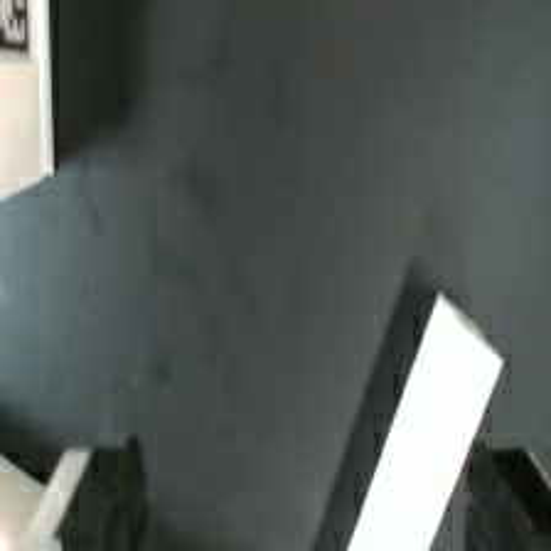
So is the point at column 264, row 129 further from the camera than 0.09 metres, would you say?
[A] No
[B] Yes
B
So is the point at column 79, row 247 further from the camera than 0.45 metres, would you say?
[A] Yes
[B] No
B
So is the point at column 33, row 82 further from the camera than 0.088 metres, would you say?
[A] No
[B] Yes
B
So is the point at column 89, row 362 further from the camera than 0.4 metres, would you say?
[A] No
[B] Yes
A
